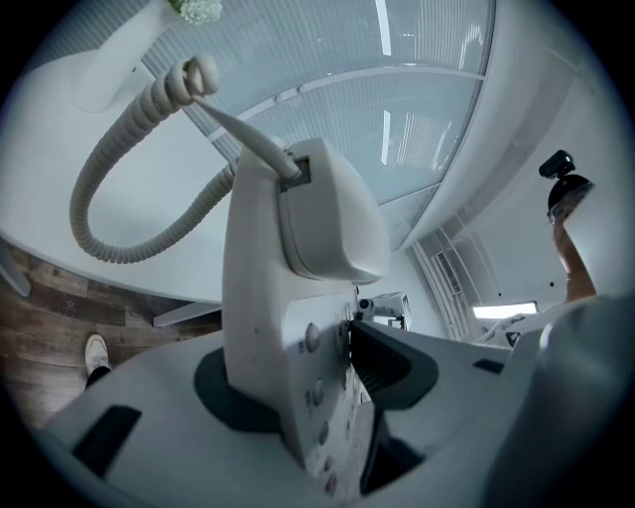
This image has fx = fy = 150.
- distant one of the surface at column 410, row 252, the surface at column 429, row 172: the surface at column 410, row 252
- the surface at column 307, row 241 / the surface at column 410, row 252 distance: 161 inches
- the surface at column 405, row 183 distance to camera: 46 inches
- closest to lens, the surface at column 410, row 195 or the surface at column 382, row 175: the surface at column 382, row 175
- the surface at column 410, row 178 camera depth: 44 inches
